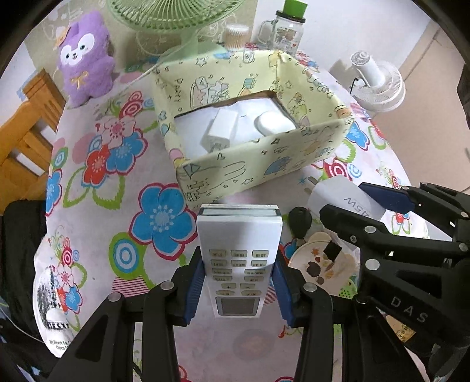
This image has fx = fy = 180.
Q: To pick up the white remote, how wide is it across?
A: Around 4.2cm across.
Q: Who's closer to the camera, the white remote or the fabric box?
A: The white remote, I think.
